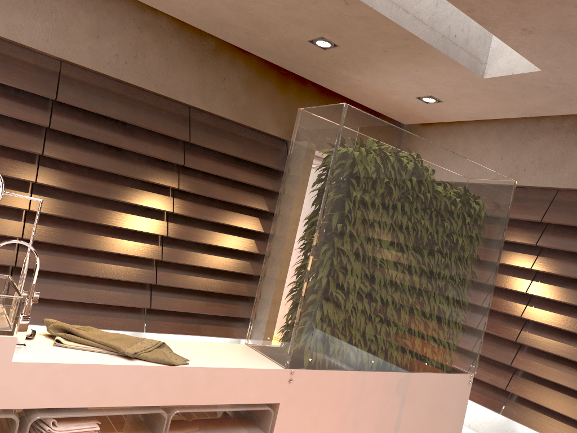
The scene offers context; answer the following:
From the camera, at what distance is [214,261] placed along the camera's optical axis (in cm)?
416

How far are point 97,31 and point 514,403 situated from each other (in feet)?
13.5

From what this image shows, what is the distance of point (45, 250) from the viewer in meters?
3.44

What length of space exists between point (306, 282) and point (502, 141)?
296 cm

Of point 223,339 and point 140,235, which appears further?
point 223,339

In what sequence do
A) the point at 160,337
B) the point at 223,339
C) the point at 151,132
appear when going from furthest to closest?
the point at 223,339
the point at 160,337
the point at 151,132

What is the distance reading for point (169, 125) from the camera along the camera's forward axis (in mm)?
3824

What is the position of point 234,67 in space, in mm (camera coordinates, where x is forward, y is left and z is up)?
(4131, 445, 1227)

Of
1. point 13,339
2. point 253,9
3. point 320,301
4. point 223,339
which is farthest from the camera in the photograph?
point 223,339

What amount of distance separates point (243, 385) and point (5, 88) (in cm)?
253

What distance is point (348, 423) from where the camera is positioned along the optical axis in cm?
244

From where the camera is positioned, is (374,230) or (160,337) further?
(160,337)

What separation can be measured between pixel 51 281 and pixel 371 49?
2703 millimetres

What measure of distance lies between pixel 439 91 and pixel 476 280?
1604 mm

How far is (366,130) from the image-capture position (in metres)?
2.30

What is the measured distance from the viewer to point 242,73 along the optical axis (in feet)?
13.7

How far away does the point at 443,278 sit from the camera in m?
2.74

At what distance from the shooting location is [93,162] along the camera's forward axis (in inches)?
138

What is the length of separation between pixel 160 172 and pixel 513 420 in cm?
336

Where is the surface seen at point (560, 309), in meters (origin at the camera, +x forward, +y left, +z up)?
(3.69, -2.01, -0.69)

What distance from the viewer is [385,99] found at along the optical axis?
14.2ft

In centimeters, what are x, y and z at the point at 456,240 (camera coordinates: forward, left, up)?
(277, -93, -13)
